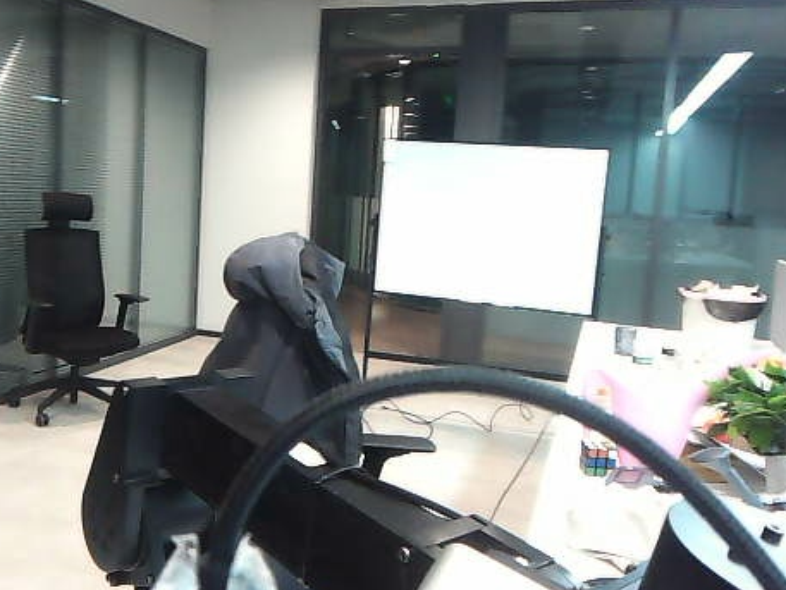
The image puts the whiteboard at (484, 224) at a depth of 2.96 m.
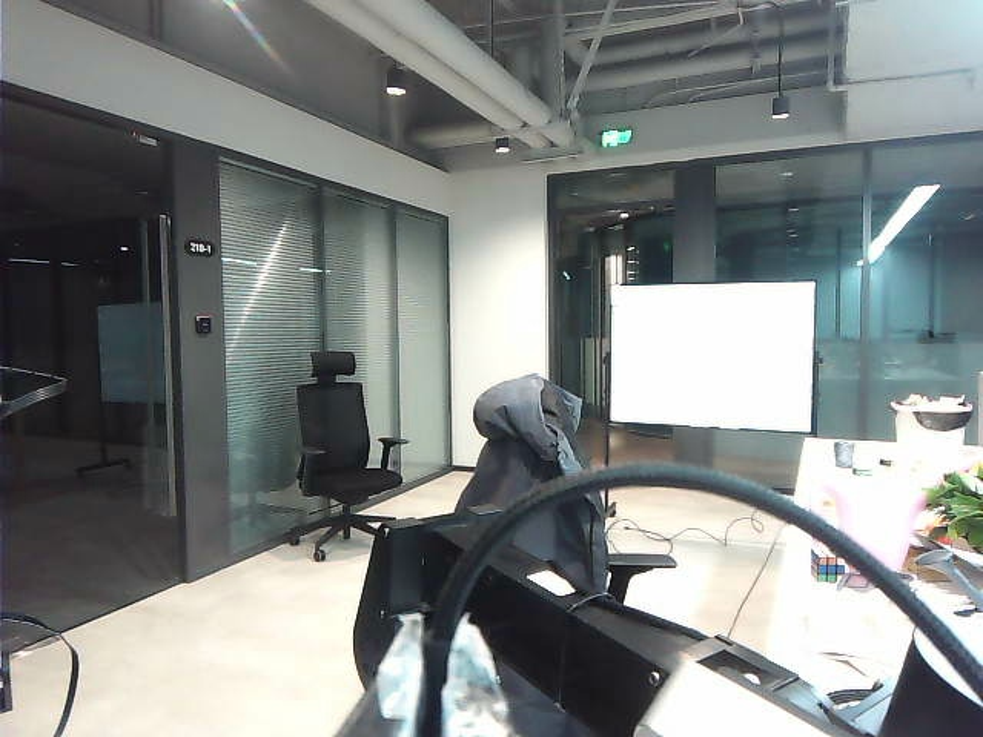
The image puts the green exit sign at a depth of 4.54 m.
